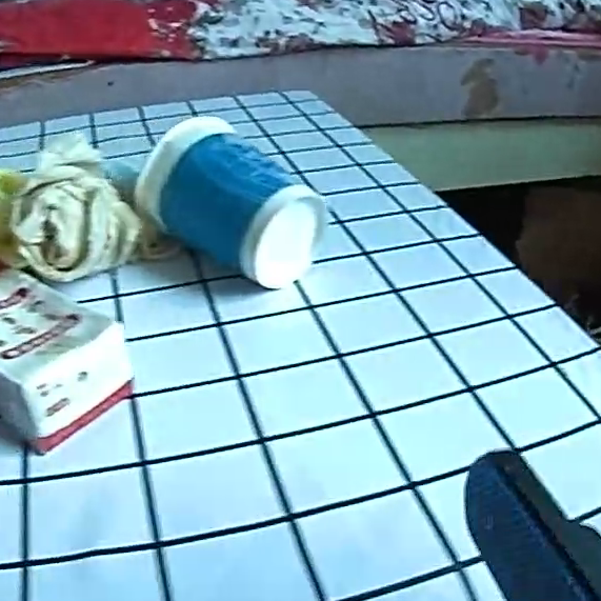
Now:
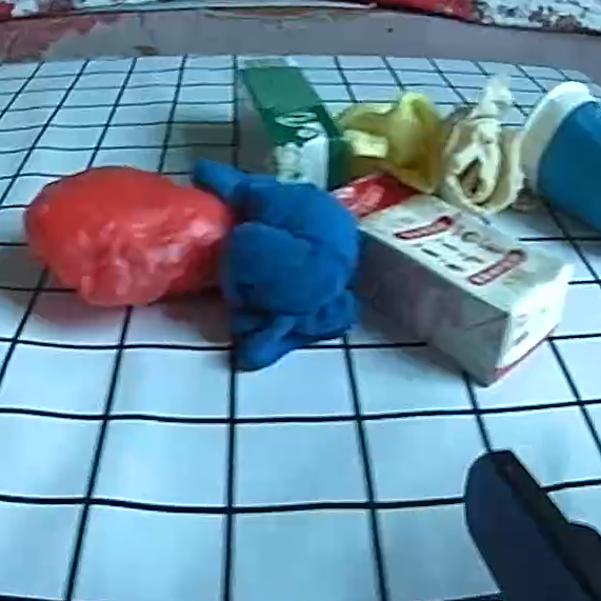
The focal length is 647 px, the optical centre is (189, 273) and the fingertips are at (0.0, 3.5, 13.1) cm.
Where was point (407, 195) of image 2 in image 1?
out of view
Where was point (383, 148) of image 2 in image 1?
out of view
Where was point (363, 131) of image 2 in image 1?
out of view
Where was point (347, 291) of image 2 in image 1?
out of view
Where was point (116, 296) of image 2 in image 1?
out of view
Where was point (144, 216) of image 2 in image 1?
out of view
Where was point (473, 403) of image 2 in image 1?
[23, 472]
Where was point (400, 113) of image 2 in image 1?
out of view
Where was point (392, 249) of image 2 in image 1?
out of view
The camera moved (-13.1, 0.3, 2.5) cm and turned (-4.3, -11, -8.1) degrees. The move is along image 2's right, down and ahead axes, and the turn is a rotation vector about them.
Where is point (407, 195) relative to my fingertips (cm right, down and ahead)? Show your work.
Same point in image 1: out of view, so can't triangulate
Estimated depth ≈ 28.2 cm
Right of the camera ≈ 10.0 cm
Down from the camera ≈ -3.6 cm
From the fingertips = (right, down, depth) - fingertips = (10.0, -3.6, 28.2) - (0.0, 3.5, 13.1) = (10.0, -7.1, 15.1) cm
Between the fingers? no
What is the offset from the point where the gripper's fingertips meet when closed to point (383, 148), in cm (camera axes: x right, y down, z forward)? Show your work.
Same point in image 1: out of view, so can't triangulate
Estimated depth ≈ 28.9 cm
Right of the camera ≈ 9.1 cm
Down from the camera ≈ -5.8 cm
From the fingertips = (right, down, depth) - fingertips = (9.1, -5.8, 28.9) - (0.0, 3.5, 13.1) = (9.1, -9.3, 15.8) cm
Between the fingers? no
